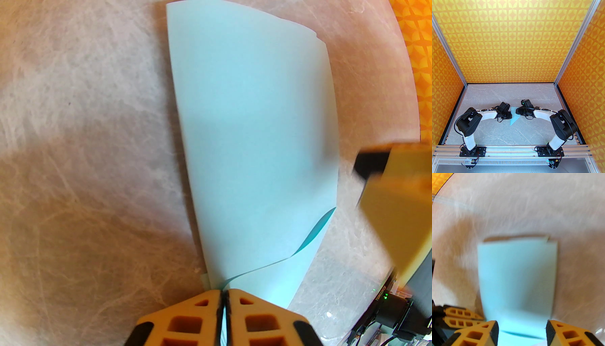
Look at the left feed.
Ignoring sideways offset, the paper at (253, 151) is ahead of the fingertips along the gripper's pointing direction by 21 millimetres.
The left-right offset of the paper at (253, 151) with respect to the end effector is 20 millimetres to the right.
